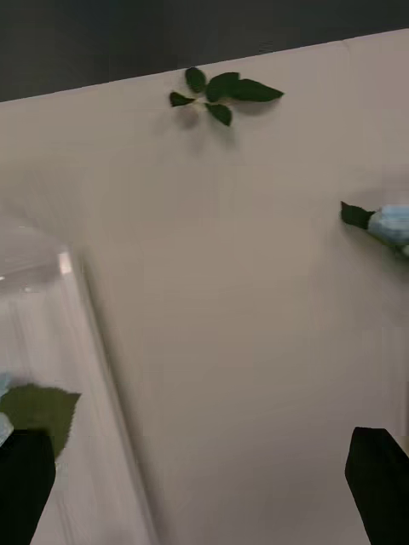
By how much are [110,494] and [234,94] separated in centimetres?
46.2

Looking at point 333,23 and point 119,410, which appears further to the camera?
point 333,23

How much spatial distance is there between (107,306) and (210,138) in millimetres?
235

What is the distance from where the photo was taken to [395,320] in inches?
15.43

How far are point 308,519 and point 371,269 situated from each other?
0.28 metres

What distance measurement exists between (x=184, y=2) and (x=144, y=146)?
0.23 m

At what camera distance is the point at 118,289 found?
1.171ft

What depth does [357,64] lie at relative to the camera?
459 millimetres

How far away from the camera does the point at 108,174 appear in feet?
1.25

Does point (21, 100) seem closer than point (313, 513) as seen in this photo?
No

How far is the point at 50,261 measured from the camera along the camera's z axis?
1.083 feet

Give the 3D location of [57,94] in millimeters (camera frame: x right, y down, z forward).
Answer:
(-172, -212, 392)

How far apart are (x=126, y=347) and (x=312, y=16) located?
0.52 metres

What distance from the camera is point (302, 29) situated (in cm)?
46.4

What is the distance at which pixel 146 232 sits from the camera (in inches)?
14.71

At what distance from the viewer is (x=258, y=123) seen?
41.9 cm

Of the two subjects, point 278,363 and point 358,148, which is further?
point 358,148

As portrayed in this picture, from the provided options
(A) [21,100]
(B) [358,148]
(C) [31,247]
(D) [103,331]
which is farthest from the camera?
(B) [358,148]

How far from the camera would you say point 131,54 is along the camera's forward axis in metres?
0.42

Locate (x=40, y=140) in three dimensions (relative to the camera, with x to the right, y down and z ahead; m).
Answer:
(-0.185, -0.151, 0.378)

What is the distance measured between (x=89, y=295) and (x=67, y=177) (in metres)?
0.14

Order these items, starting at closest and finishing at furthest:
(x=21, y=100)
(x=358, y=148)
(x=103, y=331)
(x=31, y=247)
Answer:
(x=31, y=247) < (x=103, y=331) < (x=21, y=100) < (x=358, y=148)

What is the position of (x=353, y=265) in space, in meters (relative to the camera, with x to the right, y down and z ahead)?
(0.180, -0.009, 0.399)
